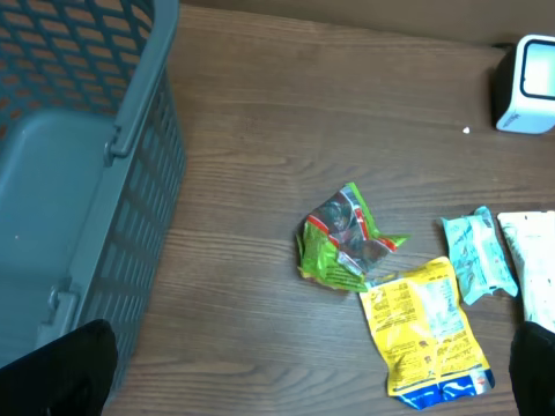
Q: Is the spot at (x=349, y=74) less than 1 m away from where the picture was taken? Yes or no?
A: yes
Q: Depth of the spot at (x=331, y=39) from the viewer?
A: Roughly 0.616 m.
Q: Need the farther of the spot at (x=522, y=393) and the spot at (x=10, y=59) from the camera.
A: The spot at (x=10, y=59) is the farther one.
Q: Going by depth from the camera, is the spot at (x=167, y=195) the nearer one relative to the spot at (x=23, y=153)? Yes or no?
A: yes
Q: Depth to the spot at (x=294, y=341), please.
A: It's roughly 0.482 m from the lens.
